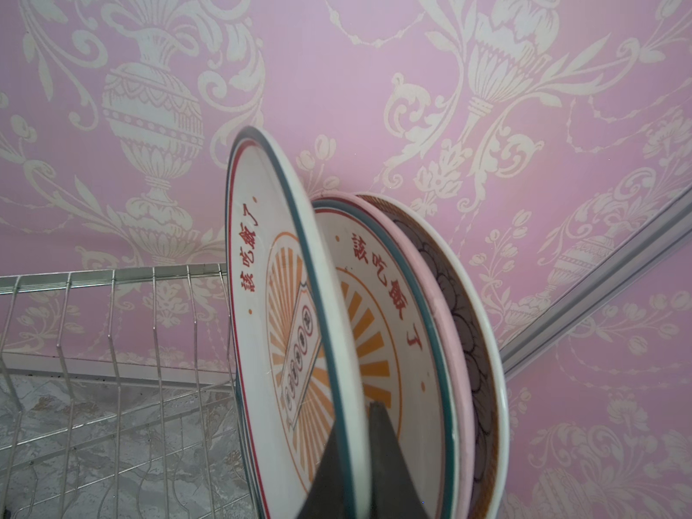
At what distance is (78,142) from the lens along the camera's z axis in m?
0.279

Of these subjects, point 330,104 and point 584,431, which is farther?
point 584,431

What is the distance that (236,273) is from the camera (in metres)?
0.193

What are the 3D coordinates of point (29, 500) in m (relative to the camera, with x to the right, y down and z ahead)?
(-0.363, 0.259, 0.358)

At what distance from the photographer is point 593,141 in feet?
0.985

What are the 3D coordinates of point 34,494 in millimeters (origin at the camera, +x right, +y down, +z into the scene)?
(-362, 255, 363)

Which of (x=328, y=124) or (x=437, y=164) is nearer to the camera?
(x=328, y=124)

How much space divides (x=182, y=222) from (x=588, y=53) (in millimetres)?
436

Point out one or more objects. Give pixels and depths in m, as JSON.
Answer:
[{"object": "sunburst plate", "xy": [257, 278], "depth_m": 0.175}]

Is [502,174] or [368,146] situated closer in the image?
[368,146]

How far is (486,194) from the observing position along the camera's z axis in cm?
33.7

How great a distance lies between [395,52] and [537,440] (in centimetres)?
60.7

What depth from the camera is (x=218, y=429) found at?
0.465 m

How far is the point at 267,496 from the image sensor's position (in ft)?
0.616

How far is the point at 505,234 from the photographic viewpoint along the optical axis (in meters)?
0.379

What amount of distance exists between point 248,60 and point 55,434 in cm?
50.0

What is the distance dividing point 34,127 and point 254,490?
340 millimetres

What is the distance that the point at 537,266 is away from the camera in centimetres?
42.1
